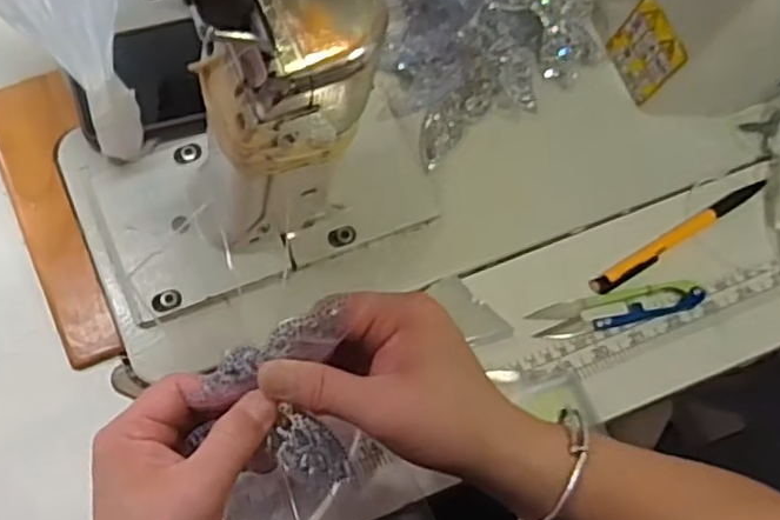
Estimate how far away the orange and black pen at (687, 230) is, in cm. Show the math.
Edges: (593, 291), (764, 180)
True size across the line of sight ≈ 12.9 cm
Size in pixels = sqrt((764 - 593)^2 + (291 - 180)^2) = 204 px
Focal length ≈ 750 px
Distance from the camera = focal length * true size / size in pixels = 750 * 12.9 / 204 = 47.4 cm
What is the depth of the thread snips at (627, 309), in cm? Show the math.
Edges: (532, 332), (707, 291)
True size across the line of sight ≈ 11.1 cm
Size in pixels = sqrt((707 - 532)^2 + (332 - 291)^2) = 180 px
Distance from the camera = focal length * true size / size in pixels = 750 * 11.1 / 180 = 46.2 cm
